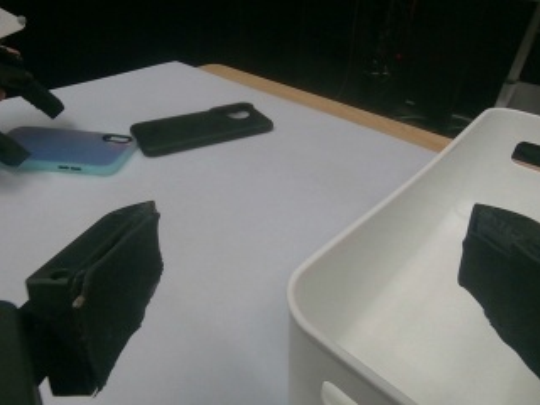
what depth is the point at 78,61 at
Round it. 114 centimetres.
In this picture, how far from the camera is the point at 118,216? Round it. 8 centimetres.
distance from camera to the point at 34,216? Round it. 31 centimetres.
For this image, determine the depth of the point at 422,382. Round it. 21 centimetres.
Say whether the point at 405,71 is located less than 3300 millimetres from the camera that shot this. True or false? True.
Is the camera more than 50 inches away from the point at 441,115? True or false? True.
